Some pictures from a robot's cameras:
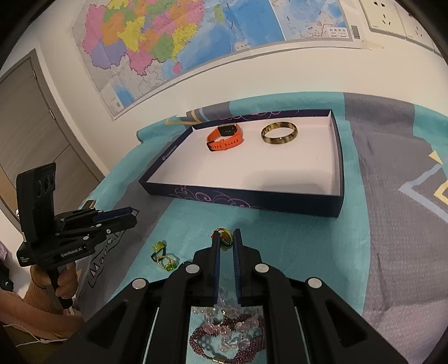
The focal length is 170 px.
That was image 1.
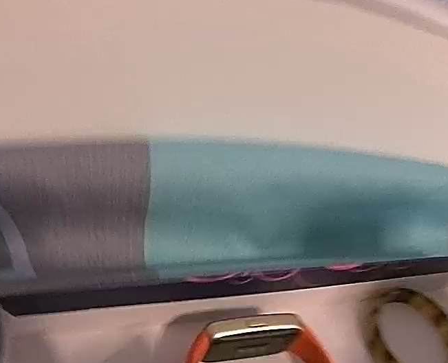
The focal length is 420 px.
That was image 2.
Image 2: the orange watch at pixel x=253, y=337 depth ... 0.154 meters
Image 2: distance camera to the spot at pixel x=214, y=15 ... 0.187 meters
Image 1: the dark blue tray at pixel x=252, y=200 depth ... 0.174 meters
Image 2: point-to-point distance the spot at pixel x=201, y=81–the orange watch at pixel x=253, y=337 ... 0.123 meters
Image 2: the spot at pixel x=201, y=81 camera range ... 0.206 meters
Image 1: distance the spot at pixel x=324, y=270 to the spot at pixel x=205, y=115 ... 0.420 meters
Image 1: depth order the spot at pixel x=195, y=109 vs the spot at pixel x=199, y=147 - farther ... The spot at pixel x=195, y=109
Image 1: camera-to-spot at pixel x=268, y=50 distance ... 0.243 meters
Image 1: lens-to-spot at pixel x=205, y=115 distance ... 0.410 meters
